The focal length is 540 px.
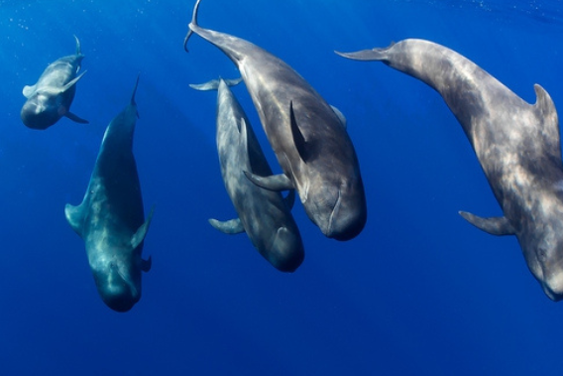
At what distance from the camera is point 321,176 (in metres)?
5.44

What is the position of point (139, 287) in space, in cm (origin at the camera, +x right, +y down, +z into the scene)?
(-232, 162, 905)

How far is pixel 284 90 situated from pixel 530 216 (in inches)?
130

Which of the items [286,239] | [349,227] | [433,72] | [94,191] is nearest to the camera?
[349,227]

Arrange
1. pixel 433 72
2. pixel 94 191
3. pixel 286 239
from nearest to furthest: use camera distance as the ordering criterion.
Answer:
pixel 286 239 → pixel 433 72 → pixel 94 191

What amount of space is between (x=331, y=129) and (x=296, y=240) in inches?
63.1

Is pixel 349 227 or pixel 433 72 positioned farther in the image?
pixel 433 72

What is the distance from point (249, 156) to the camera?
25.1 ft

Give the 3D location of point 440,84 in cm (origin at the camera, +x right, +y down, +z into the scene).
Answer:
(244, -158, 810)

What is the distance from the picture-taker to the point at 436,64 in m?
8.12

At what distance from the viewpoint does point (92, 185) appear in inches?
397

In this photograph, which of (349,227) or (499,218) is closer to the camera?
(349,227)

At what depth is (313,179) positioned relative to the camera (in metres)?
5.47

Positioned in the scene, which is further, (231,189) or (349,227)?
(231,189)

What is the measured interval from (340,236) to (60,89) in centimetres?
972

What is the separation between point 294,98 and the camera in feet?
20.9

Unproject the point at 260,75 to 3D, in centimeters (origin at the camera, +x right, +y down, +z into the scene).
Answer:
(-27, -147, 705)

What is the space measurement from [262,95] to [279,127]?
2.58 feet

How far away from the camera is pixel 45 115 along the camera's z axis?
41.7 feet

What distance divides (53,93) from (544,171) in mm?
10764

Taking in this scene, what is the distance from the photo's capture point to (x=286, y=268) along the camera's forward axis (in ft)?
22.5

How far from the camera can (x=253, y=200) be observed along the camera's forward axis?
7242 millimetres

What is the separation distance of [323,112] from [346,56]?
2.93 metres
